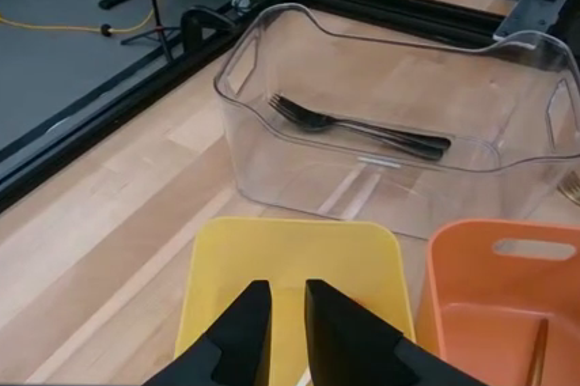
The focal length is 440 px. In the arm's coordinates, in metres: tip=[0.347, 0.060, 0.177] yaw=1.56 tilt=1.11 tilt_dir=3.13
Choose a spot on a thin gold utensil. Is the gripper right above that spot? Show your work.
Thin gold utensil: pixel (573, 189)
Spot straight below the gripper: below the image
Offset right in the image ≈ 0.279 m
Offset up in the image ≈ 0.223 m
Image right, in the arm's axes = (cos(yaw), sin(yaw)) = (cos(1.56), sin(1.56)) = (0.011, 1.000)
Image up, in the arm's axes = (-sin(yaw), cos(yaw)) = (-1.000, 0.011)
Move = offset right × image right + offset up × image up = 0.279 × (0.011, 1.000) + 0.223 × (-1.000, 0.011) = (-0.220, 0.281) m
New position = tip + move = (0.347, 0.060) + (-0.220, 0.281) = (0.127, 0.341) m
Distance to move = √((-0.220)² + 0.281²) = 0.357 m
Lined up (within 0.02 m)? 0.357 ≥ 0.02, so no
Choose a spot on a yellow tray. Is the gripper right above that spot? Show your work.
Yellow tray: pixel (287, 252)
Spot straight below the gripper: below the image
Offset right in the image ≈ 0.019 m
Offset up in the image ≈ 0.132 m
Image right, in the arm's axes = (cos(yaw), sin(yaw)) = (cos(1.56), sin(1.56)) = (0.011, 1.000)
Image up, in the arm's axes = (-sin(yaw), cos(yaw)) = (-1.000, 0.011)
Move = offset right × image right + offset up × image up = 0.019 × (0.011, 1.000) + 0.132 × (-1.000, 0.011) = (-0.132, 0.020) m
New position = tip + move = (0.347, 0.060) + (-0.132, 0.020) = (0.215, 0.080) m
Distance to move = √((-0.132)² + 0.020²) = 0.134 m
Lined up (within 0.02 m)? 0.134 ≥ 0.02, so no
